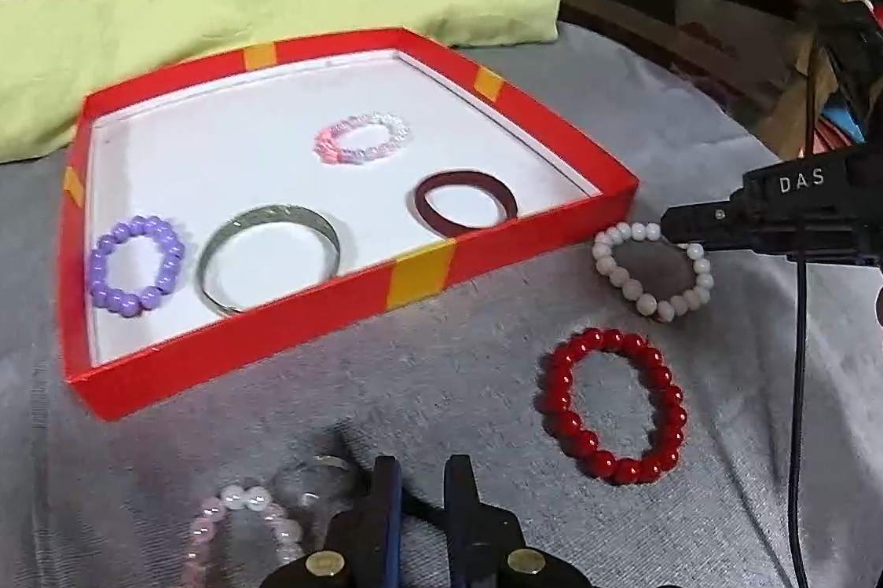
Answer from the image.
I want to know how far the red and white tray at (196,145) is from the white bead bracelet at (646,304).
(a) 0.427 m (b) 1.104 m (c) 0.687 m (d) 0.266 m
d
